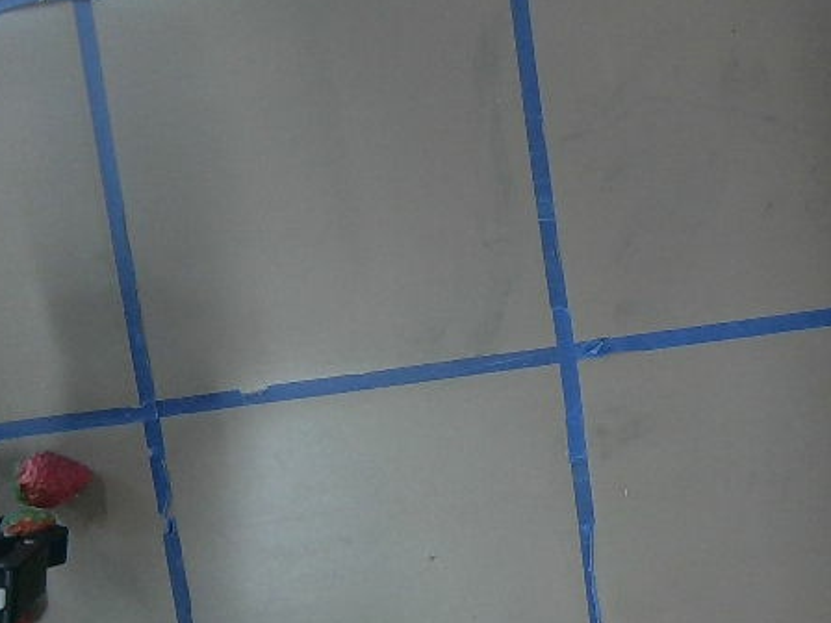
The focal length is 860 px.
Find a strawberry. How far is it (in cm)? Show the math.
Pixel: (52, 477)
Edges: (55, 455), (55, 505)
Size in pixels = 505 - 455 = 50 px
Real size ≈ 2.9 cm
Depth = focal length * real size / size in pixels = 860 * 2.9 / 50 = 49.9 cm
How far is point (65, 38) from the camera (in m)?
0.477
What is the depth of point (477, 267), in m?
0.488
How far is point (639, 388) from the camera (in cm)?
49.4
